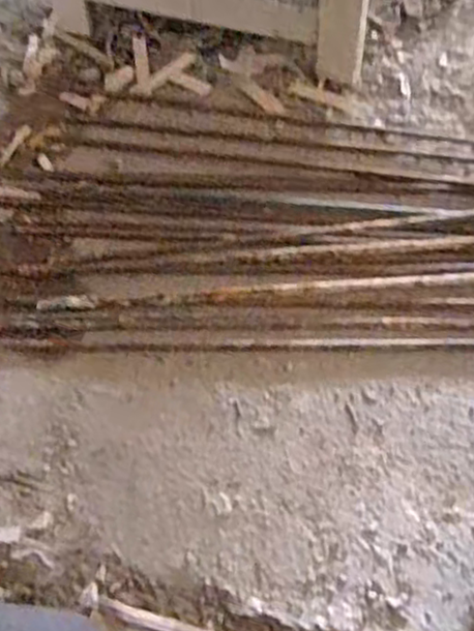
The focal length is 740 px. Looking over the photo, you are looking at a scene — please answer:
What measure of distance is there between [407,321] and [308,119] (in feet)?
1.067

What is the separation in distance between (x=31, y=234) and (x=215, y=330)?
0.270 meters

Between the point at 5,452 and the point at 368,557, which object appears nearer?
the point at 368,557

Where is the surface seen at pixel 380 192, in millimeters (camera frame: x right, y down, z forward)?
(171, -147, 883)

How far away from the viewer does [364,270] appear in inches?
32.14

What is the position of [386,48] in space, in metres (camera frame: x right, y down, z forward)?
(0.211, -0.378, 1.035)

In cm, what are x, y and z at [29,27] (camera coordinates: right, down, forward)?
(-31.0, -43.2, 109.8)

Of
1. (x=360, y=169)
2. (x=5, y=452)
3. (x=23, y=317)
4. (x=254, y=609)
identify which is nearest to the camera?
(x=254, y=609)

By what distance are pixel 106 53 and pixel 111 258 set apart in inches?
14.52

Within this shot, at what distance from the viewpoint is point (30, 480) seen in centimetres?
73.6

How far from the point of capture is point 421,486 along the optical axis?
703 millimetres

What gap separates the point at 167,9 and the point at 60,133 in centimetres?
24.5

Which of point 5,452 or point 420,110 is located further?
point 420,110

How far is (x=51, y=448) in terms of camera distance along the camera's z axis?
75.0 centimetres

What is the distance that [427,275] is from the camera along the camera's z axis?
812 millimetres

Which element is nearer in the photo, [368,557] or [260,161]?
[368,557]

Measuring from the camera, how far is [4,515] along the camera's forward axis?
713mm

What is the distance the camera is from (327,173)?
0.911 metres

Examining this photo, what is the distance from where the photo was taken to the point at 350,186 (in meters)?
0.892

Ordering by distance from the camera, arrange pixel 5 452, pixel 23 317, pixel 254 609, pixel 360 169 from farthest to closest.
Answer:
pixel 360 169, pixel 23 317, pixel 5 452, pixel 254 609

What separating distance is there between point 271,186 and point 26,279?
12.25 inches

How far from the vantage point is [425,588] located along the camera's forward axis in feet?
2.144

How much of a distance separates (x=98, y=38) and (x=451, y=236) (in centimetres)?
59.3
